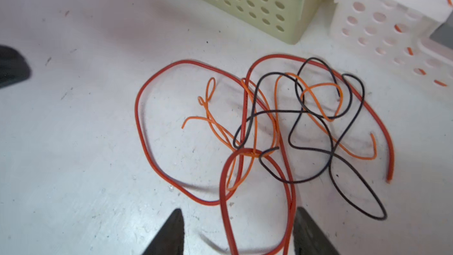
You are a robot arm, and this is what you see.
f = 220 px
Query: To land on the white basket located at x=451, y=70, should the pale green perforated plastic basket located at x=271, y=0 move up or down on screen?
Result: down
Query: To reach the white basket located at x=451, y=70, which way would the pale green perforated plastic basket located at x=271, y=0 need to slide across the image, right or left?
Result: right
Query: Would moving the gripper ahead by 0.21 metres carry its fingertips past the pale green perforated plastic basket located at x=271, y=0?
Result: yes
